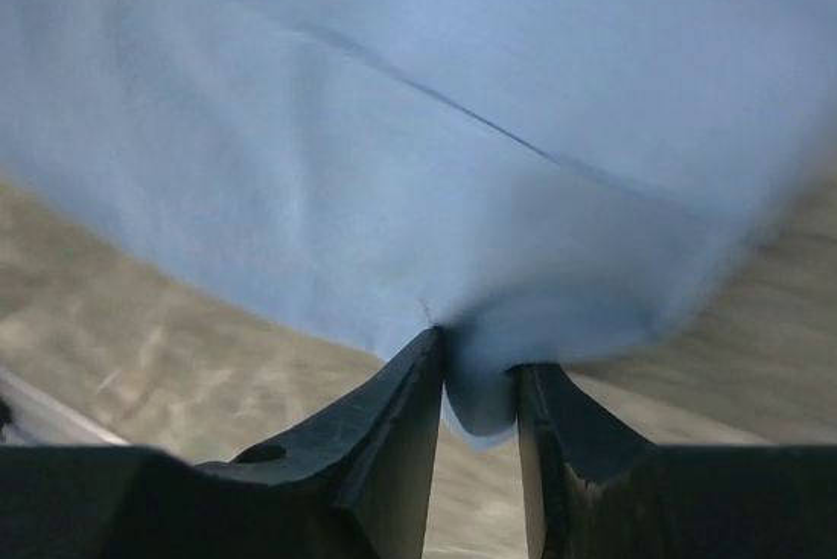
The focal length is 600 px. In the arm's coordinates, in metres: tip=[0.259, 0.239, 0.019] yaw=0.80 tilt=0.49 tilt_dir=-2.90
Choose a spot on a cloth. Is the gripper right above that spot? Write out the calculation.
Cloth: at (509, 127)
Spot straight below the gripper: (482, 338)
Error right in the picture ≈ 0.006 m
Error up in the picture ≈ 0.054 m
Picture right, in the arm's axes = (cos(yaw), sin(yaw)) = (cos(0.80), sin(0.80)) = (0.697, 0.717)
Picture up, in the arm's axes = (-sin(yaw), cos(yaw)) = (-0.717, 0.697)
Move = error right × picture right + error up × picture up = 0.006 × (0.697, 0.717) + 0.054 × (-0.717, 0.697) = (-0.035, 0.042) m
Target = tip + move = (0.259, 0.239) + (-0.035, 0.042) = (0.224, 0.281) m
Length of the move = √((-0.035)² + 0.042²) = 0.055 m
Lined up (within 0.02 m)? 0.055 ≥ 0.02, so no
